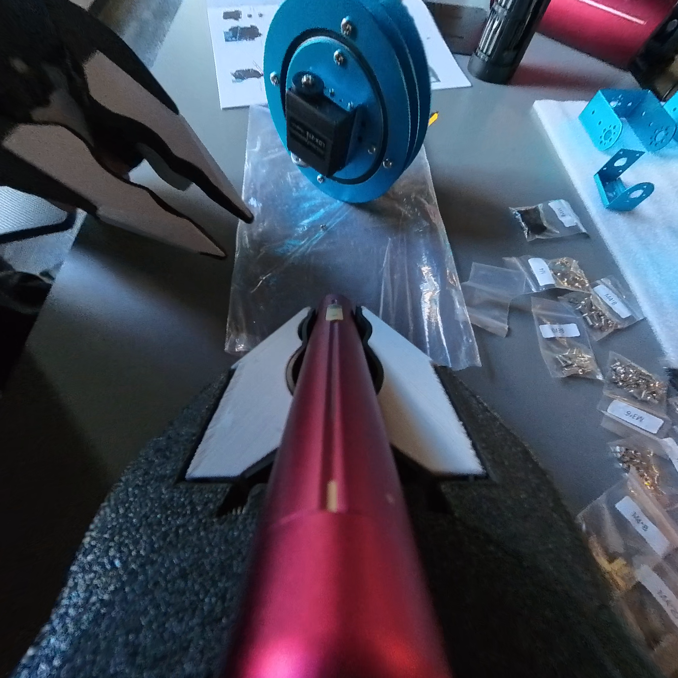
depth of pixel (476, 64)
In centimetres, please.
33.3cm.
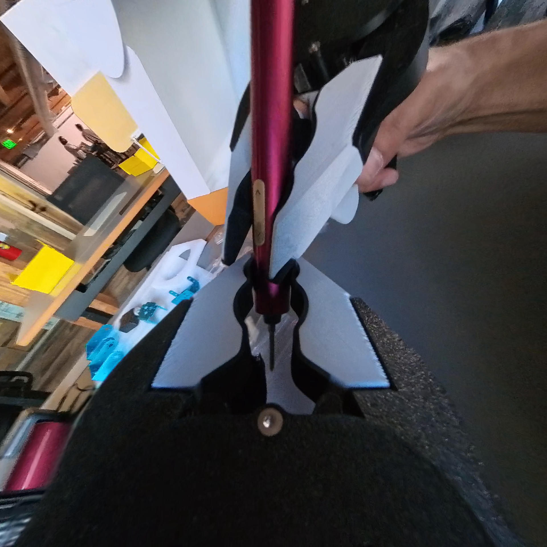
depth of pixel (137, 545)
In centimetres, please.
3.6cm.
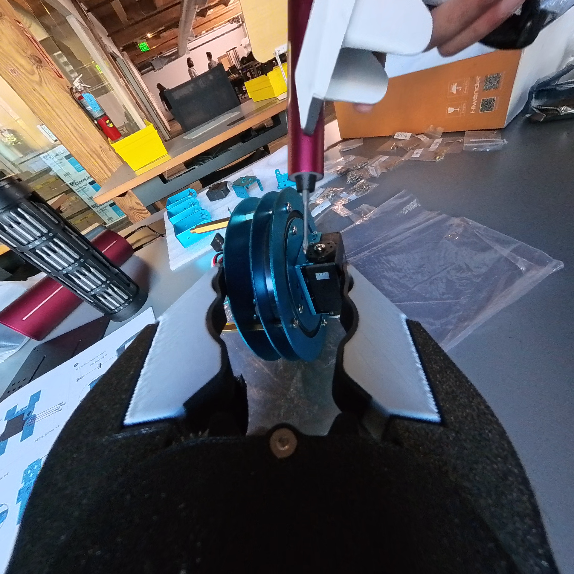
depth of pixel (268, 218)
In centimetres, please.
13.7cm.
